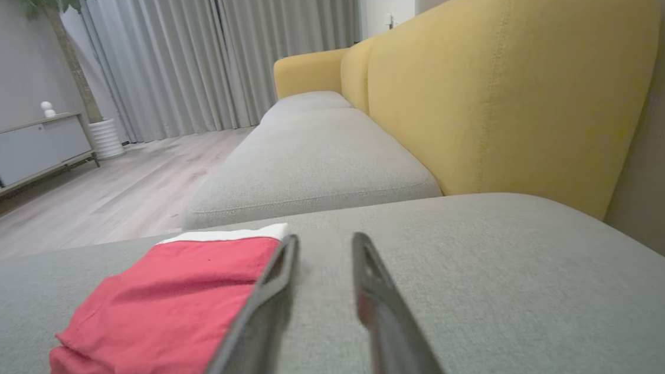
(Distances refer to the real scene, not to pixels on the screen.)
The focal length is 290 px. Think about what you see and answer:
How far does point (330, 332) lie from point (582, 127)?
0.56 m

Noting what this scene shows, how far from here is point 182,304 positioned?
0.20 metres

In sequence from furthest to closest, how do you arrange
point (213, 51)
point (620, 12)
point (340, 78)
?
point (213, 51), point (340, 78), point (620, 12)

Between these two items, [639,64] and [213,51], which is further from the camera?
[213,51]

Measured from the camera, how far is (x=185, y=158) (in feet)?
8.08

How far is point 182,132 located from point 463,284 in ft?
12.93

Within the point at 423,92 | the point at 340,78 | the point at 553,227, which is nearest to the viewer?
the point at 553,227

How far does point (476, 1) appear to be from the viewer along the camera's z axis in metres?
0.54

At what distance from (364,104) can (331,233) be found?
4.459ft

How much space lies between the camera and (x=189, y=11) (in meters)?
3.19

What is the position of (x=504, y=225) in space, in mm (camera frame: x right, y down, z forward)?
(202, 46, 345)

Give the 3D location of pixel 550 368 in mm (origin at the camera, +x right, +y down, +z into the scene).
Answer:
(140, 116, 175)

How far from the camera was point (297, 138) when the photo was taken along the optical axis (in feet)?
2.93

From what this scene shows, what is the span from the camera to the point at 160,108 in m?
3.46

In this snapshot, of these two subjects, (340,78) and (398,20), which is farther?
(340,78)

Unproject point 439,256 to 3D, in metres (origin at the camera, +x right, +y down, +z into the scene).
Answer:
(0.107, 0.070, 0.291)

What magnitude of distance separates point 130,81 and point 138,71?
0.17 metres

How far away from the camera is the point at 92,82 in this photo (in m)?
3.12

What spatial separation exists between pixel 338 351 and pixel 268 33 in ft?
11.97

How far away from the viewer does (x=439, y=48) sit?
0.64m

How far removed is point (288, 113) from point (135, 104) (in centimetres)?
286.5

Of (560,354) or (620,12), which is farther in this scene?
(620,12)

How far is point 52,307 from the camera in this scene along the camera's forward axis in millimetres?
263
